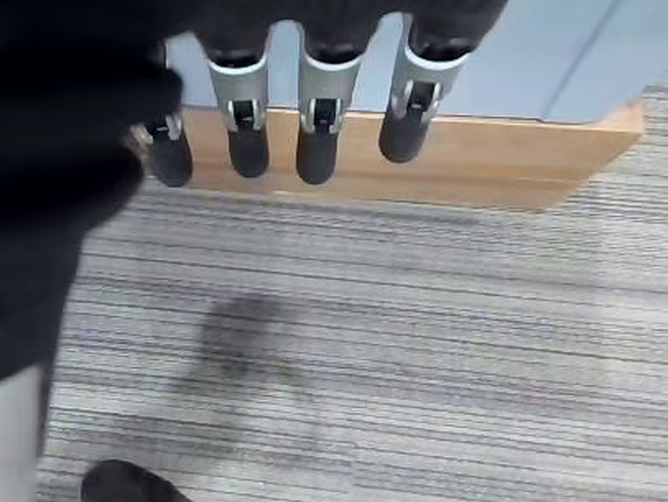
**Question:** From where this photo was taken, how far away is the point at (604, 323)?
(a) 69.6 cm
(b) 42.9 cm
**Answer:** a

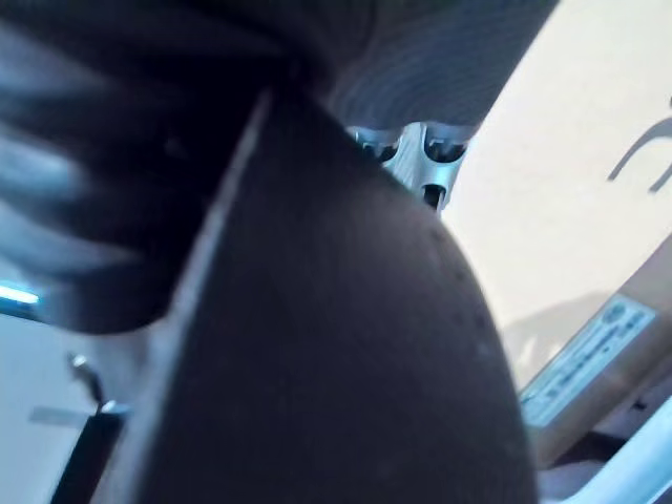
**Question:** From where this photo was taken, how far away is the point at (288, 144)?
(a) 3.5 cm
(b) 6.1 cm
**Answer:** b

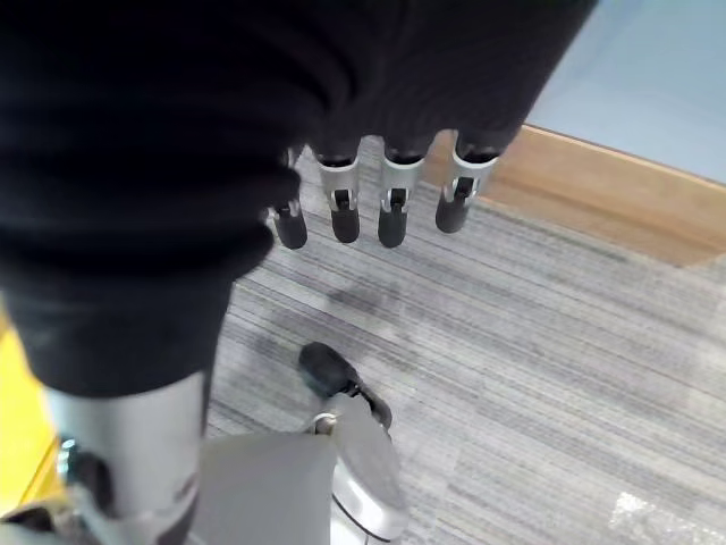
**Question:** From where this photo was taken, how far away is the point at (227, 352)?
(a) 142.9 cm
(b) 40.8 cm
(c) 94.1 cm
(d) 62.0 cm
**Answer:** d

